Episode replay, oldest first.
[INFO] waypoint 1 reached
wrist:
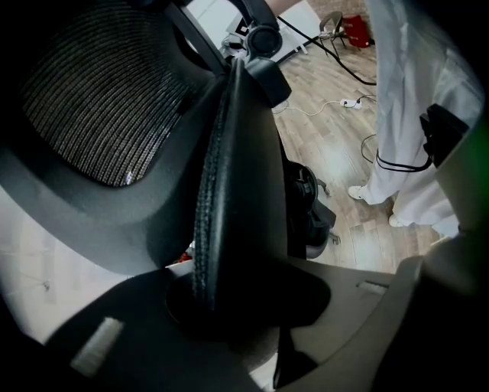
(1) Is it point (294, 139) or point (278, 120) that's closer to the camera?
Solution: Point (294, 139).
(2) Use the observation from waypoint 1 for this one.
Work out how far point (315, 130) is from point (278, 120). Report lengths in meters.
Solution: 0.63 m.
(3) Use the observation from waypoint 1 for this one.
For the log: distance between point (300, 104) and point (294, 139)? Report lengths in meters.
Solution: 0.60 m.
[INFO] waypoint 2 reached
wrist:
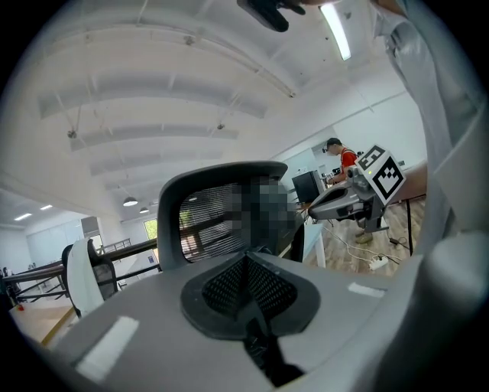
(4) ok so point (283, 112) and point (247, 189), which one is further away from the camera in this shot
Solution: Point (283, 112).
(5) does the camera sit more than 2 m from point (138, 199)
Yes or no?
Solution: Yes.
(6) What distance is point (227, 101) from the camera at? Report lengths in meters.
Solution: 2.59 m.
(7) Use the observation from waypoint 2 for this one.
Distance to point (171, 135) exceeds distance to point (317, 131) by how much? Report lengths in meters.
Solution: 0.46 m.
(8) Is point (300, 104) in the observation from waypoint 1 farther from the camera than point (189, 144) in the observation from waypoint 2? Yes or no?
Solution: No.
